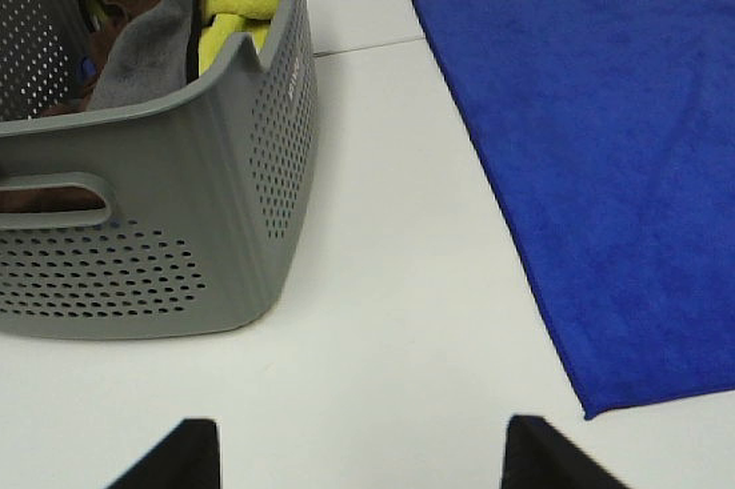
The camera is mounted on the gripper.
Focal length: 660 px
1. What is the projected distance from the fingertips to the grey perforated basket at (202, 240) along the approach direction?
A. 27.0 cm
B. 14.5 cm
A. 27.0 cm
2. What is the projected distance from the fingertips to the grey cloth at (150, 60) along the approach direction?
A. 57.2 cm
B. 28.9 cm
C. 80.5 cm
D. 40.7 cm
D. 40.7 cm
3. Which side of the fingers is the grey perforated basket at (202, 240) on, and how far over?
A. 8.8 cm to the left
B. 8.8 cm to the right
A. 8.8 cm to the left
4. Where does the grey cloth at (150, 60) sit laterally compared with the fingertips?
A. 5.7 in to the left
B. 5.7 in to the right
A. 5.7 in to the left
